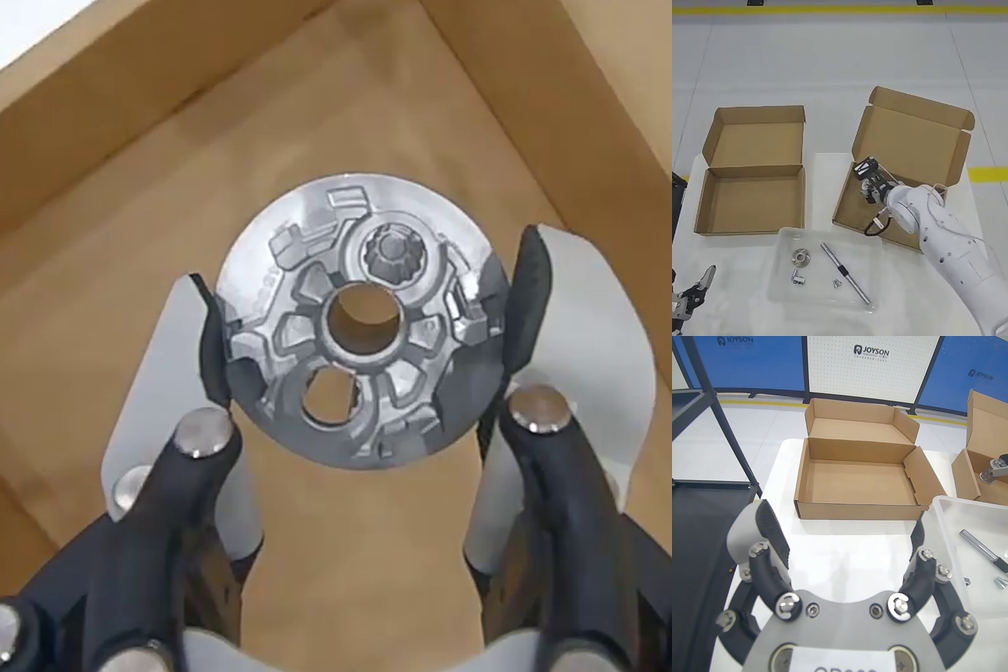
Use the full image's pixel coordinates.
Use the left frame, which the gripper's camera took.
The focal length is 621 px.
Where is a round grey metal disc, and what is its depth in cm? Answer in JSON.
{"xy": [286, 343], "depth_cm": 12.3}
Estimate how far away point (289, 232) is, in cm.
12.2
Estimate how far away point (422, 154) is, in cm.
20.4
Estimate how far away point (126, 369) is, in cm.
20.6
